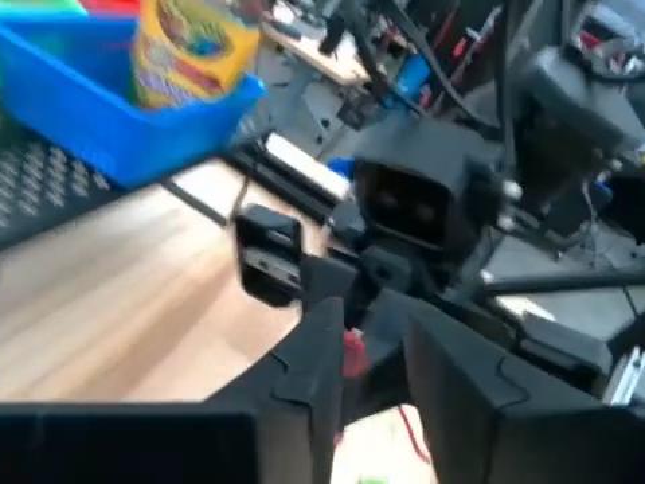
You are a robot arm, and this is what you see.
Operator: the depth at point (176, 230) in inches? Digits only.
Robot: 18.6
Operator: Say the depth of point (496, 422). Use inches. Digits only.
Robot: 2.3
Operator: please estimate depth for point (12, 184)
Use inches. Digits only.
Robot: 9.1
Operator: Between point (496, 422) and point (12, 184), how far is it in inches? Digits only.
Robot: 10.2
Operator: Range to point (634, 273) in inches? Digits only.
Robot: 20.0
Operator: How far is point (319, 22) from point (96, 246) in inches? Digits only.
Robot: 76.9
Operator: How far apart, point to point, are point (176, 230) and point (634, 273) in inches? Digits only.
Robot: 21.1
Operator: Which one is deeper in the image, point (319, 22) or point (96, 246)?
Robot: point (319, 22)
